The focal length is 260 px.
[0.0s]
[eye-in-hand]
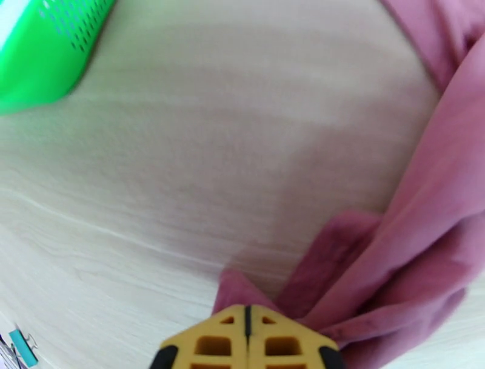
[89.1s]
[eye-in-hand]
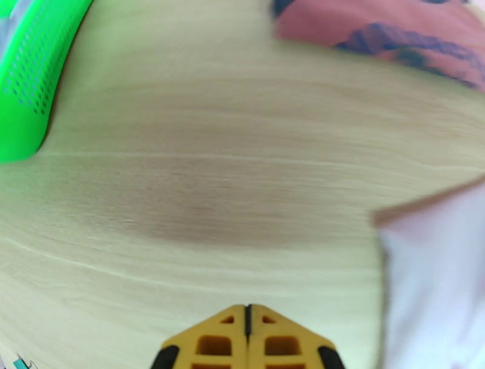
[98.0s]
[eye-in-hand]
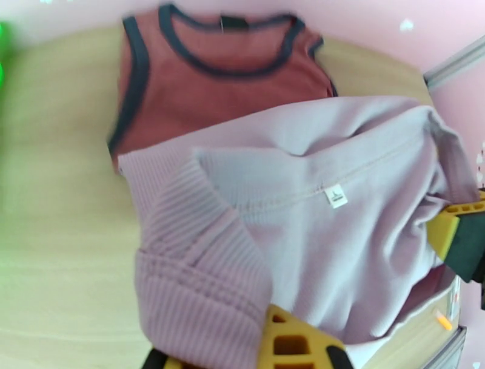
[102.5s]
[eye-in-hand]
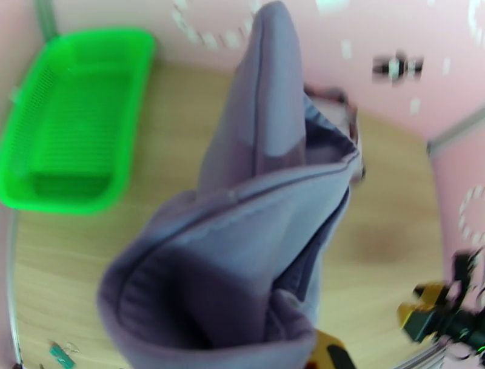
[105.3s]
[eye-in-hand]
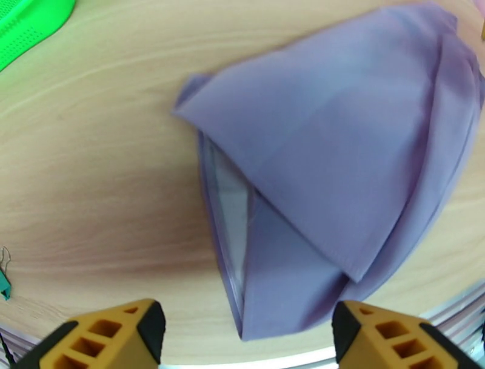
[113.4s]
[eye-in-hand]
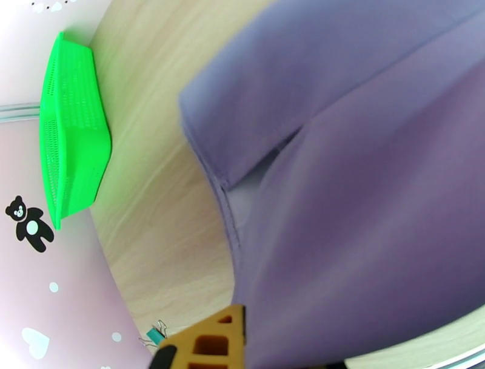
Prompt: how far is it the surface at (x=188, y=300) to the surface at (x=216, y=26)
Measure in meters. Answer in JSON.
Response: {"result_m": 0.294}

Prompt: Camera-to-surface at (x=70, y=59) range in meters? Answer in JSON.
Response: {"result_m": 0.326}

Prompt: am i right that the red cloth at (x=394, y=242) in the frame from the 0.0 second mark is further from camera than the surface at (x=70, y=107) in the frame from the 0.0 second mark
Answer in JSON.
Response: {"result": false}

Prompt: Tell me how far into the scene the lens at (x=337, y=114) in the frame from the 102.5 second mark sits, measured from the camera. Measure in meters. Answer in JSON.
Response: {"result_m": 0.513}

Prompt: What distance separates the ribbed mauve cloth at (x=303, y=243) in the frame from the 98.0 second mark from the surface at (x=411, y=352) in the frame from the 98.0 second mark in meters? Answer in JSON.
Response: {"result_m": 0.454}

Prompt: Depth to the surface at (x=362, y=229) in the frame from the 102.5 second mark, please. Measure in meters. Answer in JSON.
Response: {"result_m": 0.513}

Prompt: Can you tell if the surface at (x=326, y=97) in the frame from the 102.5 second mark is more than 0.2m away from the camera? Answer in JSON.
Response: {"result": true}

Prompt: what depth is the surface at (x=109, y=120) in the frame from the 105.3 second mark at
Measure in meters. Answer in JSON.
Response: {"result_m": 0.188}

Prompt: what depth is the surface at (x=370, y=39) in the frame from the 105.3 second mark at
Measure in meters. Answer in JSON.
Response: {"result_m": 0.195}

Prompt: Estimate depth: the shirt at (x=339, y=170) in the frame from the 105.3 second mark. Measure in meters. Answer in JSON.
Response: {"result_m": 0.184}

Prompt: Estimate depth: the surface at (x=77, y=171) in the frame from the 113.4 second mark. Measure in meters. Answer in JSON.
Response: {"result_m": 0.296}

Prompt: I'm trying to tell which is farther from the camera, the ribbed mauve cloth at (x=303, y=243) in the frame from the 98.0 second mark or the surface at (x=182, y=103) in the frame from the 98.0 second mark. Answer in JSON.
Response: {"result": "surface at (x=182, y=103) in the frame from the 98.0 second mark"}

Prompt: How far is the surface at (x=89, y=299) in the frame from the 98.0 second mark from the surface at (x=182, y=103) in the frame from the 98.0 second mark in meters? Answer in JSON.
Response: {"result_m": 0.241}

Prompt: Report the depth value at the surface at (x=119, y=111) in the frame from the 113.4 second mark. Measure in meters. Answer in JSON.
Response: {"result_m": 0.322}

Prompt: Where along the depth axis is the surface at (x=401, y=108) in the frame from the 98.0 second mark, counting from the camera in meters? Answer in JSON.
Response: {"result_m": 0.159}

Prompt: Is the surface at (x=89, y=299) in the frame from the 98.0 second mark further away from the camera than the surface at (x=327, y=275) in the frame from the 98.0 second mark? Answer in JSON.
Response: {"result": true}

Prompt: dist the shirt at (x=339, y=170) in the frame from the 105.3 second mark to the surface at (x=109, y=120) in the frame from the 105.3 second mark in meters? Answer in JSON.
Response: {"result_m": 0.193}

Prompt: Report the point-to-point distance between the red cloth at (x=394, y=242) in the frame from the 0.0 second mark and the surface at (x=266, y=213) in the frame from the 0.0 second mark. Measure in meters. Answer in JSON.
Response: {"result_m": 0.067}

